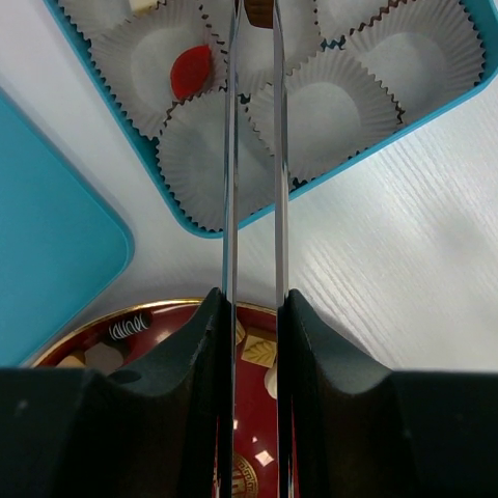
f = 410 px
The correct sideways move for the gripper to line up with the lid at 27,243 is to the left.
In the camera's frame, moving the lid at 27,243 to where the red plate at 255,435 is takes 15.2 centimeters right, 13.6 centimeters down and 1.8 centimeters forward.
